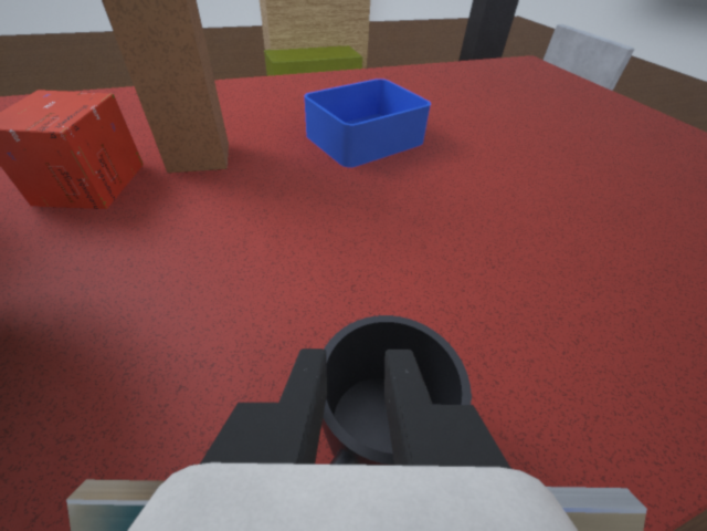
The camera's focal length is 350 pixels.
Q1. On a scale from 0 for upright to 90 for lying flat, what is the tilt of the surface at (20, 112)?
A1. Around 90°

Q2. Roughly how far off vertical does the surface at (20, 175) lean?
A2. Around 0°

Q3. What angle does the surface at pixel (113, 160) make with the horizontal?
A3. Around 90°

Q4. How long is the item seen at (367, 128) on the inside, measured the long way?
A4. Around 0.118 metres

